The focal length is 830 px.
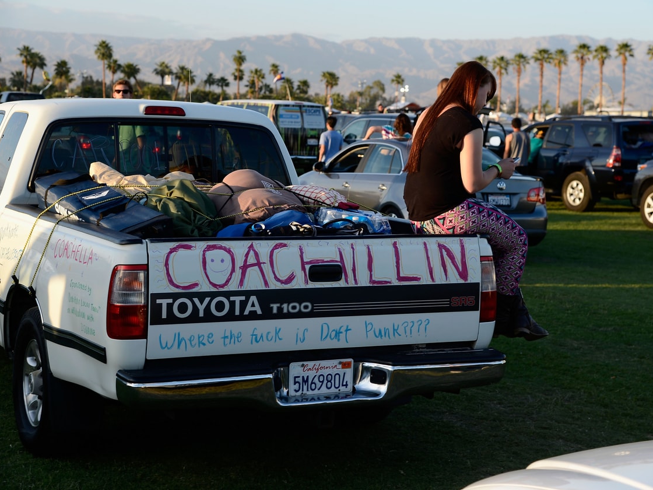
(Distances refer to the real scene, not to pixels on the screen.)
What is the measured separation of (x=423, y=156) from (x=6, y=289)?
2.55 metres

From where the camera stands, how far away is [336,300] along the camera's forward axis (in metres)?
3.93

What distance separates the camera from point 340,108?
79866 mm

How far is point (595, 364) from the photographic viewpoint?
21.5ft

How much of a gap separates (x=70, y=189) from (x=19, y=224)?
343mm

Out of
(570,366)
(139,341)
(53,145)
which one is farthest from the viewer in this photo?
(570,366)

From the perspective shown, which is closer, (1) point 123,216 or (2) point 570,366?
(1) point 123,216

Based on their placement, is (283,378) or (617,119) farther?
(617,119)

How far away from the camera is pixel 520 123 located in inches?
664

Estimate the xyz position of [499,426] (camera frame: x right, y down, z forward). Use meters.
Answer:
(1.08, 1.13, 5.21)

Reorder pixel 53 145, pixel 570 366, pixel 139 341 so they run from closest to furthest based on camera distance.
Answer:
pixel 139 341
pixel 53 145
pixel 570 366

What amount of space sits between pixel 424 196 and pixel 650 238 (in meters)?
10.6

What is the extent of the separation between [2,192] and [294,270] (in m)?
2.38

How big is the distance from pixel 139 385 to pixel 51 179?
1950mm

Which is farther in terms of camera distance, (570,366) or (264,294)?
(570,366)

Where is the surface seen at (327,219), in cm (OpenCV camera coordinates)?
(1, -14, 473)

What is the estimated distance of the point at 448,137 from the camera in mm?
4692

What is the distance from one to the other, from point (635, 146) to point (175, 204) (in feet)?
47.6

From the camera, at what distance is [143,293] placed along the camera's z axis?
11.9 feet

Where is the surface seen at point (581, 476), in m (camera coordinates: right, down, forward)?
(0.79, 0.71, 2.57)

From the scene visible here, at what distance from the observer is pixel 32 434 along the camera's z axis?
14.6 feet

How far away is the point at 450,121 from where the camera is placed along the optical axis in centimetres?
469

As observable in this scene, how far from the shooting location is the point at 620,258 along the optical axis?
1198cm
